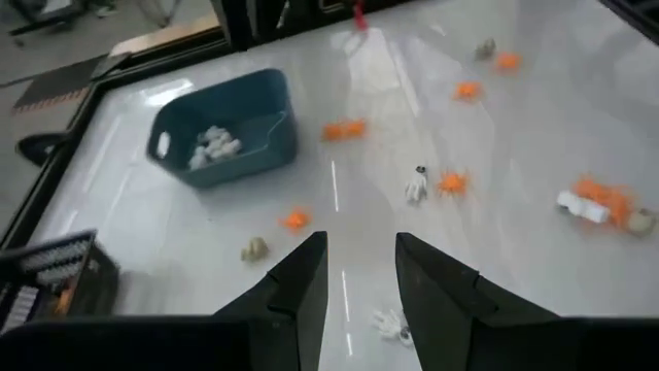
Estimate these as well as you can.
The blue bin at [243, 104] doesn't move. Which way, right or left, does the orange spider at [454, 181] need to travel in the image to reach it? left
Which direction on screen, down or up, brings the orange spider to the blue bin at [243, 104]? up
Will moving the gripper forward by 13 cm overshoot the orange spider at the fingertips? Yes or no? no
